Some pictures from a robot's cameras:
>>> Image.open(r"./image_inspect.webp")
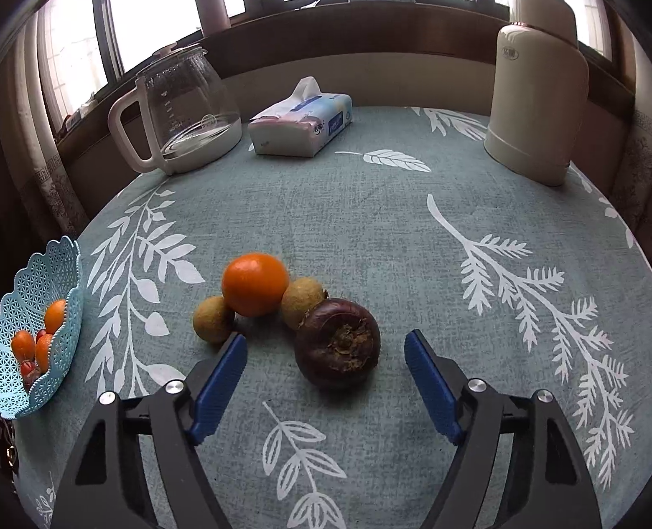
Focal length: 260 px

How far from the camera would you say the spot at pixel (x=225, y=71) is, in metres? 0.403
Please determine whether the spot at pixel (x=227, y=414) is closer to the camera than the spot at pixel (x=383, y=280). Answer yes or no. Yes
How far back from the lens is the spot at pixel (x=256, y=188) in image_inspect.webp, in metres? 0.243
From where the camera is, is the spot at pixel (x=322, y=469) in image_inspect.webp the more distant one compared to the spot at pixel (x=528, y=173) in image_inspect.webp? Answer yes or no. No
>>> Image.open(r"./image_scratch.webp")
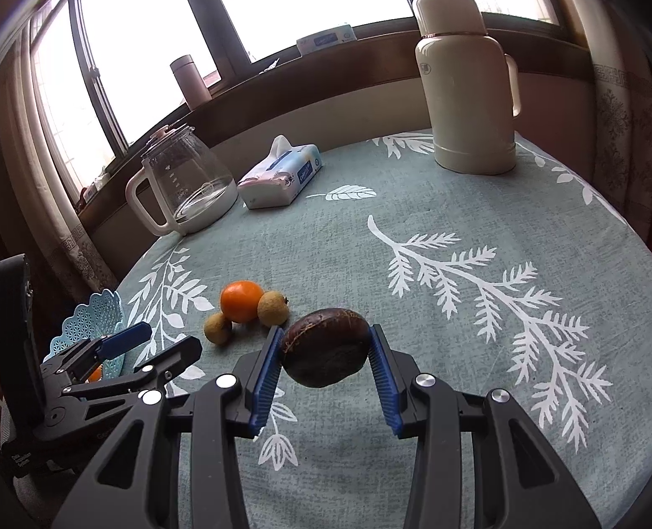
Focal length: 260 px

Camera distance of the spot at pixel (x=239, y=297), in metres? 0.205
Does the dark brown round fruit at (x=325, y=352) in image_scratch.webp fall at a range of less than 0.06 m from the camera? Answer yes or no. No
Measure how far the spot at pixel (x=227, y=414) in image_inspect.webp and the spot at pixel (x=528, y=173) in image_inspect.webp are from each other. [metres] 0.356
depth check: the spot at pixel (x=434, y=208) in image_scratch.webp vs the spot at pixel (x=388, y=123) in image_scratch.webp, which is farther spot at pixel (x=388, y=123) in image_scratch.webp
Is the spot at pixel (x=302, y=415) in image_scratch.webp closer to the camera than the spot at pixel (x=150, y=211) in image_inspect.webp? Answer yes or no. Yes
